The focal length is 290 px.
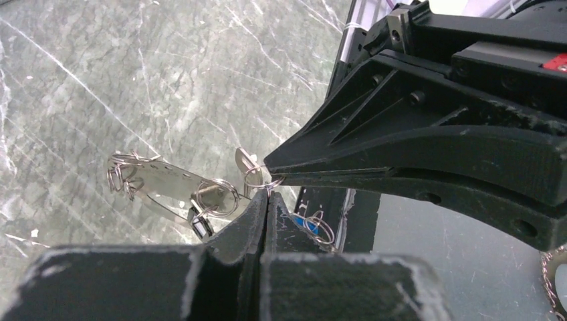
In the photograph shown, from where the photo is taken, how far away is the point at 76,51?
1.155 feet

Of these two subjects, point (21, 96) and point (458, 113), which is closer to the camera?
point (458, 113)

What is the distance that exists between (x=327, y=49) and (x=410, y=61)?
1.245 feet

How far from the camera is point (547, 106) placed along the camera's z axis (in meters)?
0.082

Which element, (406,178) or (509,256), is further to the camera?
(509,256)

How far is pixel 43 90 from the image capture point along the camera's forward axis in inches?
12.90

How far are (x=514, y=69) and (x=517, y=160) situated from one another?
27 mm

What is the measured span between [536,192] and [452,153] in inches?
0.97

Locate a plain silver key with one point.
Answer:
(167, 179)

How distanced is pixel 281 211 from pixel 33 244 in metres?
0.307

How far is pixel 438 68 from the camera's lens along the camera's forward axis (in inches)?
4.60

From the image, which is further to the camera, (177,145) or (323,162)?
(177,145)

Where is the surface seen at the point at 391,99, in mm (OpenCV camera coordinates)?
(51, -29, 135)

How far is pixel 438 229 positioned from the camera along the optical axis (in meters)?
0.435

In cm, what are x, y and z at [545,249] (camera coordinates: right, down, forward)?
(9.0, 3.0, 9.8)

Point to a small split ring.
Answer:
(256, 178)

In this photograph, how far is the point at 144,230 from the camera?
0.317 m

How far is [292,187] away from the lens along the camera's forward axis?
0.386 metres

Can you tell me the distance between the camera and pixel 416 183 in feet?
0.389
